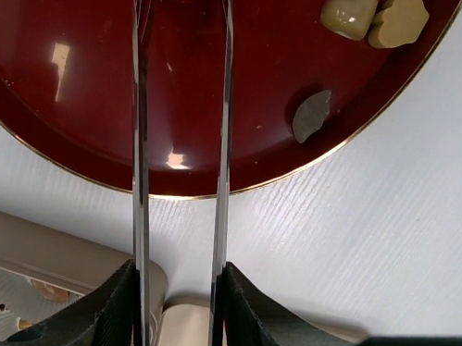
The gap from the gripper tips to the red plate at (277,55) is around 14 centimeters.
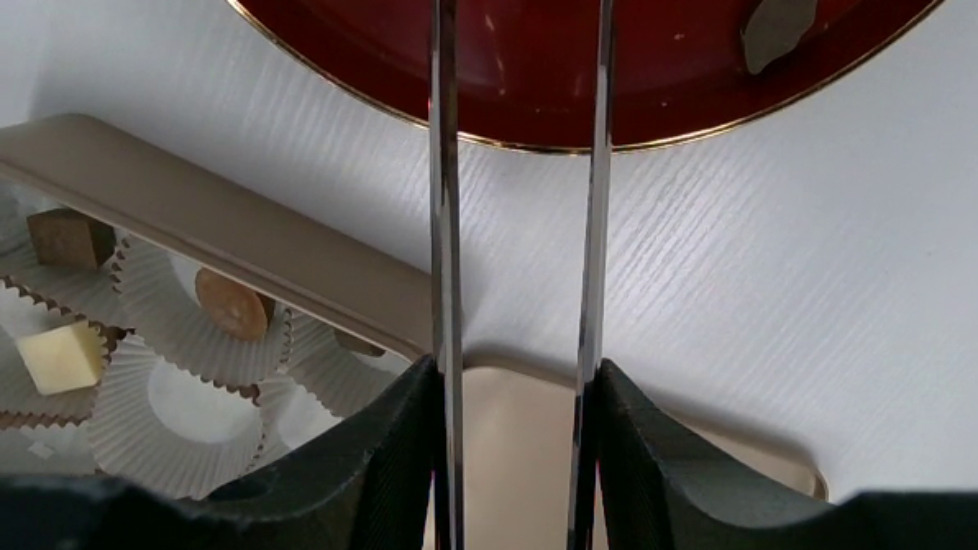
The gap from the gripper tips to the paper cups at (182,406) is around 21 centimeters.
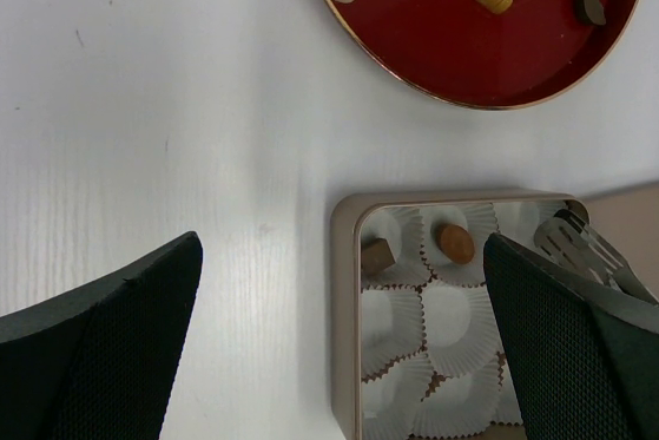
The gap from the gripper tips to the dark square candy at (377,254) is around 18 centimeters.
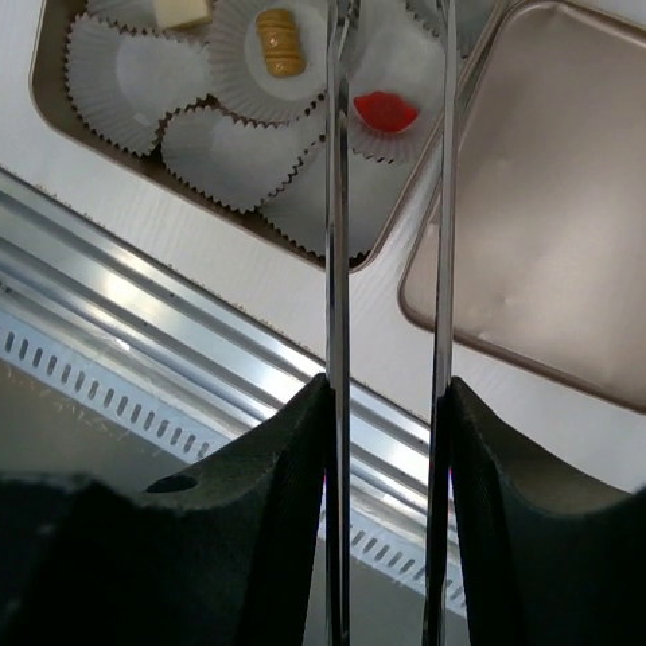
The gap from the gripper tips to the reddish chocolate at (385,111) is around 18 centimeters.
